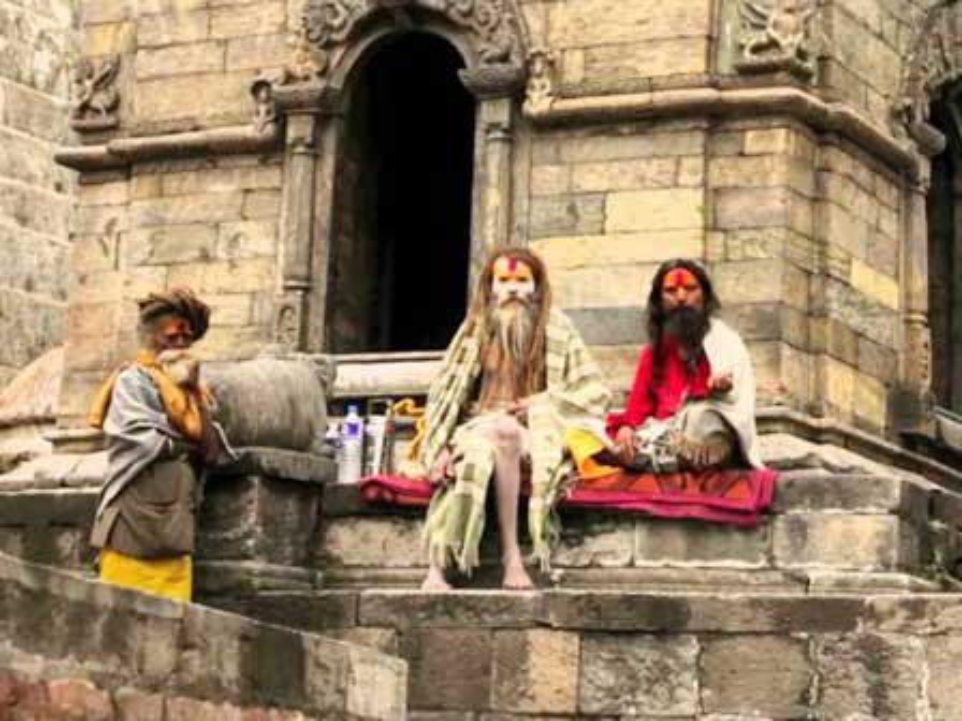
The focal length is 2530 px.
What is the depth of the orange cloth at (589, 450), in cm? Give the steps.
Edge pixels: (570, 428), (603, 478)
Physical size ≈ 30.4 cm
Size in the image = √((603 - 570)² + (478 - 428)²) = 60 px
Depth = focal length × physical size / size in the image = 2530 × 30.4 / 60 = 1281.9 cm
